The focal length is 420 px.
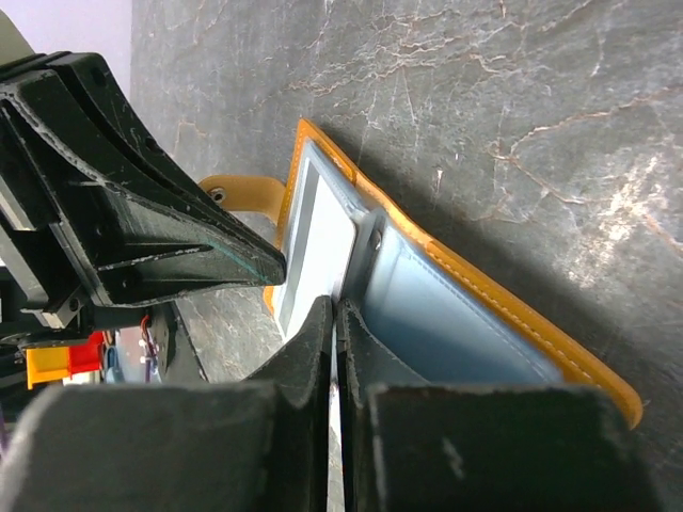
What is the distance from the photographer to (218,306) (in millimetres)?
311

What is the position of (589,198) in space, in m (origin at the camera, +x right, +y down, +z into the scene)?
(0.057, -0.013, 0.094)

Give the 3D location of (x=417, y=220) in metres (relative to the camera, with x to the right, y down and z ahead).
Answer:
(0.026, -0.012, 0.138)

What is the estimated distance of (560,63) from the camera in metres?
0.10

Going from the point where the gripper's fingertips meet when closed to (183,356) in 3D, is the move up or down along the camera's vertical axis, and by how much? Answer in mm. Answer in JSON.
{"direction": "down", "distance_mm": 78}

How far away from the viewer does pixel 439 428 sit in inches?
1.26

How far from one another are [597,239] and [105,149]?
16.4 centimetres

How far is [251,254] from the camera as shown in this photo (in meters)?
0.18

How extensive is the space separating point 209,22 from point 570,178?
28.5 centimetres

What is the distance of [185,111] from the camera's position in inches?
13.92

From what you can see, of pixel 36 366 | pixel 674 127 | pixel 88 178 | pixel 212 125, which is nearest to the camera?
pixel 674 127

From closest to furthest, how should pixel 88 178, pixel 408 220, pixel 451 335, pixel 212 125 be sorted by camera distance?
pixel 451 335, pixel 408 220, pixel 88 178, pixel 212 125

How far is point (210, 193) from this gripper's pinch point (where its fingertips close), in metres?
0.09

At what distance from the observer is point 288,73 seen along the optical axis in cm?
20.3

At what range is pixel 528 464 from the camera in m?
0.03

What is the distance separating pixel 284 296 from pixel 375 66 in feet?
0.34

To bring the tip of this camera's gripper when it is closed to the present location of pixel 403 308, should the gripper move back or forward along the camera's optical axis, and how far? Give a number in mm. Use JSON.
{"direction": "back", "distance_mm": 23}

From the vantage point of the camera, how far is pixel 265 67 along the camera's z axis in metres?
0.22

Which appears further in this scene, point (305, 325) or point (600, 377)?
point (305, 325)

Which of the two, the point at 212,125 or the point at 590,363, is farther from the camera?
the point at 212,125

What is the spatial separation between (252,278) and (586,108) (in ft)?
0.47

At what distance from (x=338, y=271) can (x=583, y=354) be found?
3.11 inches

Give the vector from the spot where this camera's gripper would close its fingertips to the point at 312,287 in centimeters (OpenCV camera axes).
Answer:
(-0.9, -0.6, 1.9)

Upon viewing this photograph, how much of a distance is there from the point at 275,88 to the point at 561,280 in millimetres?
171

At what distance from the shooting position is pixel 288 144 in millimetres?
208

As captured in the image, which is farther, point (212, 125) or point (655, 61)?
point (212, 125)

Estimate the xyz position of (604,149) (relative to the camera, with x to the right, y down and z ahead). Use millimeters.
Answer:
(58, -24, 91)
